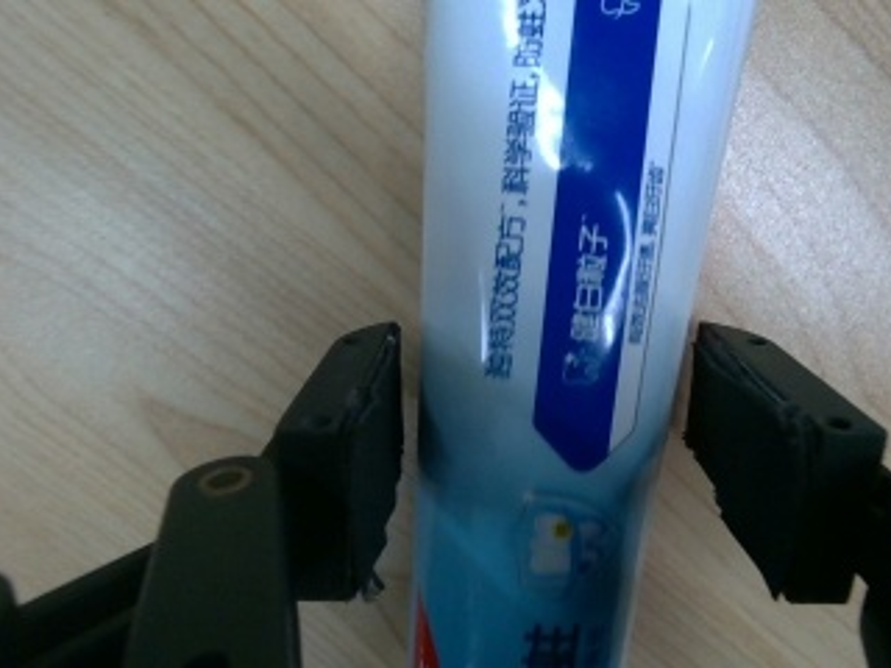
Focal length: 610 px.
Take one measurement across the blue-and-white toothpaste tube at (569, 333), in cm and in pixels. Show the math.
Actual size ≈ 3.3 cm
Opposite edges: (425, 330), (687, 336)
Size in the image = √((687 - 425)² + (336 - 330)²) = 262 px
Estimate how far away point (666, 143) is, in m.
0.068
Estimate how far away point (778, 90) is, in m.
0.099
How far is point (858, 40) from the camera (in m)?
0.097
